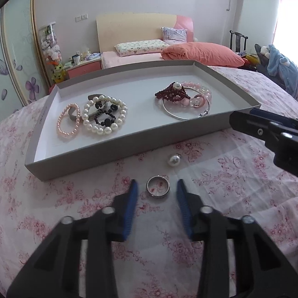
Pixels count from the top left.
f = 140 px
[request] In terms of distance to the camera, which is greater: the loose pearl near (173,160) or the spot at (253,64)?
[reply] Seen from the camera, of the loose pearl near (173,160) and the spot at (253,64) the further one is the spot at (253,64).
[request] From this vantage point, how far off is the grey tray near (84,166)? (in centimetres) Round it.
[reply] The grey tray near (84,166) lies at roughly 13 centimetres from the camera.
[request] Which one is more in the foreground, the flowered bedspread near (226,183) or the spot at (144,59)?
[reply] The flowered bedspread near (226,183) and the spot at (144,59) differ in depth, and the closer of them is the flowered bedspread near (226,183).
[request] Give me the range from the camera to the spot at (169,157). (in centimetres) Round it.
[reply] The distance from the camera to the spot at (169,157) is 15 centimetres.
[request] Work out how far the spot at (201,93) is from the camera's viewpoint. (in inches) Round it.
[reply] The camera is separated from the spot at (201,93) by 9 inches.
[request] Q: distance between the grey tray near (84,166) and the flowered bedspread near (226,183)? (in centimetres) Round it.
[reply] From the grey tray near (84,166) to the flowered bedspread near (226,183) it is 15 centimetres.
